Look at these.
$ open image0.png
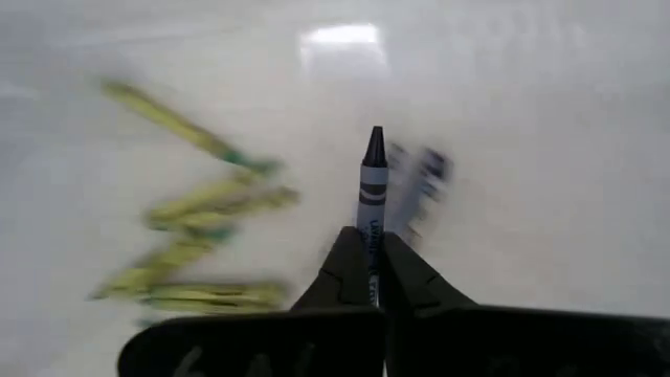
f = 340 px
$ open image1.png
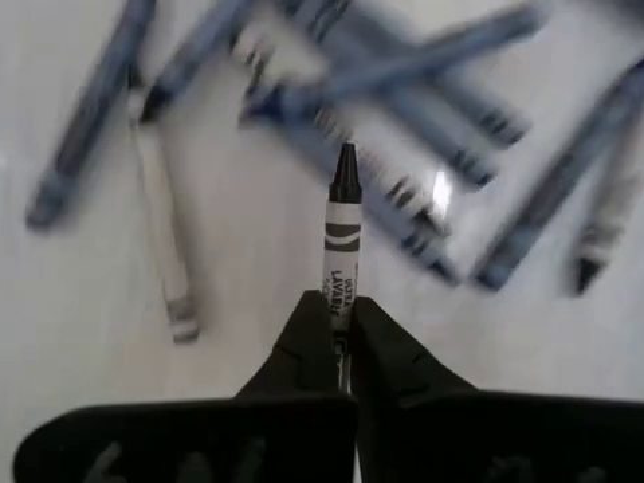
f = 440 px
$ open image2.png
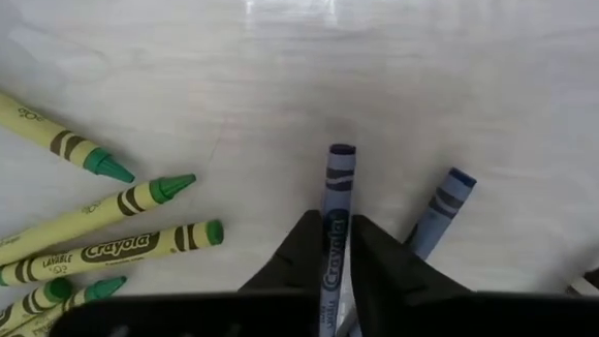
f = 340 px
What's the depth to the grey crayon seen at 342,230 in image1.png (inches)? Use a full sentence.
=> The grey crayon seen at 342,230 in image1.png lies at roughly 3.7 inches from the camera.
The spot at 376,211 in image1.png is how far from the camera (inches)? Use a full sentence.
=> The distance from the camera to the spot at 376,211 in image1.png comes out to 5.5 inches.
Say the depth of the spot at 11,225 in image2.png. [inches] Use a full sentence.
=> Along the camera's viewing axis, the spot at 11,225 in image2.png is 4.6 inches out.
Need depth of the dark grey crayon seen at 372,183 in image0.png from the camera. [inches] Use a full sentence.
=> Judging by eye, the dark grey crayon seen at 372,183 in image0.png is 3.9 inches from the camera.
